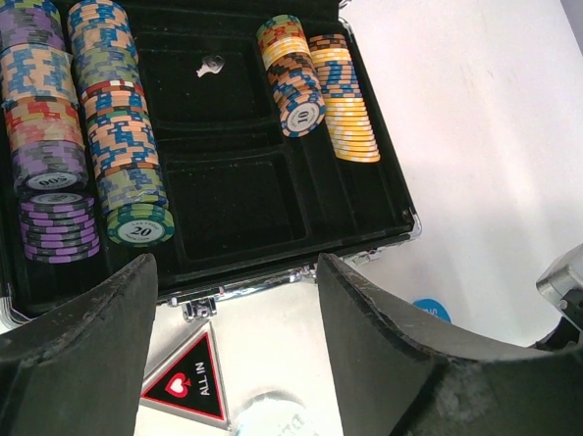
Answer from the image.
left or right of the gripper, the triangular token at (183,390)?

Left, no doubt.

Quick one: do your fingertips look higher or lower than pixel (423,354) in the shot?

The fingertips are higher in the shot.

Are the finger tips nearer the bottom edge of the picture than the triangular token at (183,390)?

No.

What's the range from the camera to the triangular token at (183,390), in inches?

About 10 inches.

